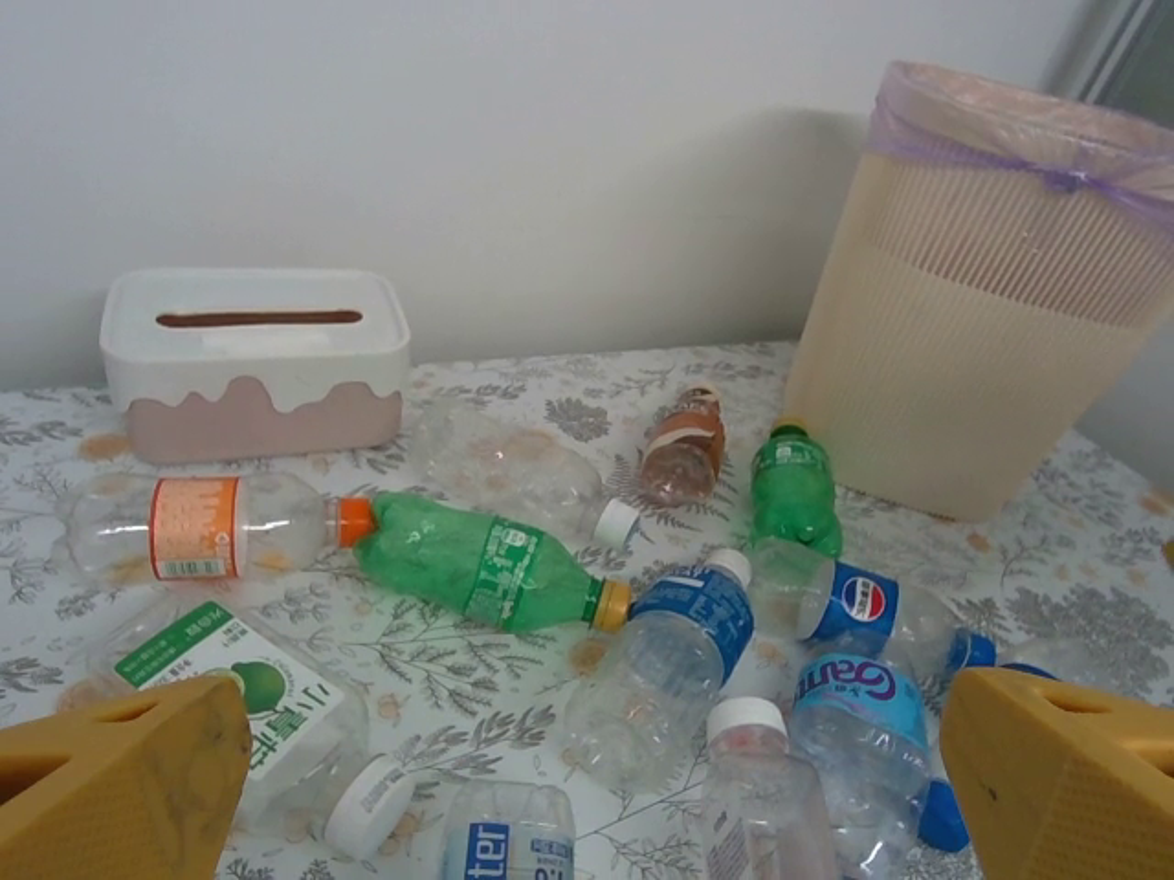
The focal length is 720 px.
**Question:** To place the long green bottle seen at 488,558 at the orange-label bottle seen at 202,528, which direction across the image would it travel, left or right?
**Answer:** left

**Question:** Seen from the wrist camera, is moving the tissue box seen at 257,356 toward the long green bottle seen at 488,558 a move to the right or to the left?
**Answer:** right

**Question:** The brown bottle seen at 685,450 stays put; if you carried the tissue box seen at 257,356 there, would you move it right or left across the image?
**Answer:** right

**Question:** To be placed on the orange-label bottle seen at 202,528, does the tissue box seen at 257,356 have to go down or up in the frame?
**Answer:** down

**Question:** Is the brown bottle seen at 685,450 more than 0.12 m wide from edge to edge? Reply YES or NO.
**Answer:** NO

